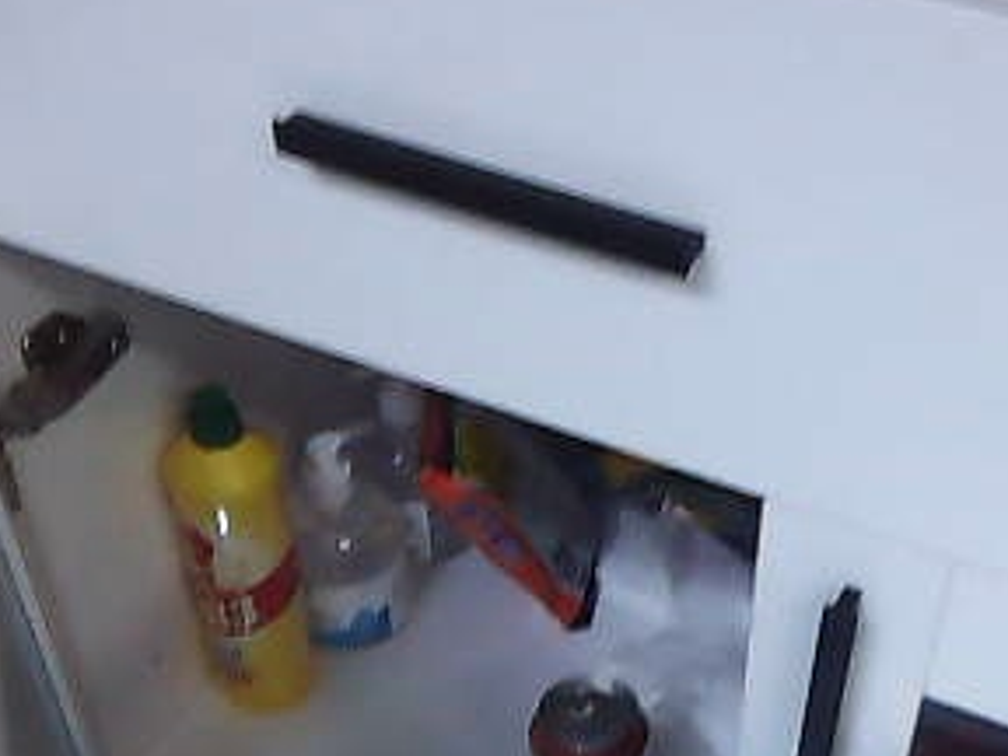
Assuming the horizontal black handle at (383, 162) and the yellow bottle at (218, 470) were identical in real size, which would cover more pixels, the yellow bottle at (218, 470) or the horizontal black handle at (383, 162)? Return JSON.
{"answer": "the horizontal black handle"}
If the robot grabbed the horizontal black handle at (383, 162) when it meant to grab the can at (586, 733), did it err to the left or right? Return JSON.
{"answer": "left"}
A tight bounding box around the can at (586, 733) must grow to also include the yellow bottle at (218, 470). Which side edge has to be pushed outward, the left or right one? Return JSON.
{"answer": "left"}
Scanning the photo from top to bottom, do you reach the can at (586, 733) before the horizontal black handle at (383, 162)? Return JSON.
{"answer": "no"}
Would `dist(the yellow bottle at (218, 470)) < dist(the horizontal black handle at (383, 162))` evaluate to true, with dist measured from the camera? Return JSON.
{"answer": "no"}
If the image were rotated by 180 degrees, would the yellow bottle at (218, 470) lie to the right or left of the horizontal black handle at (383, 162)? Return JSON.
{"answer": "right"}
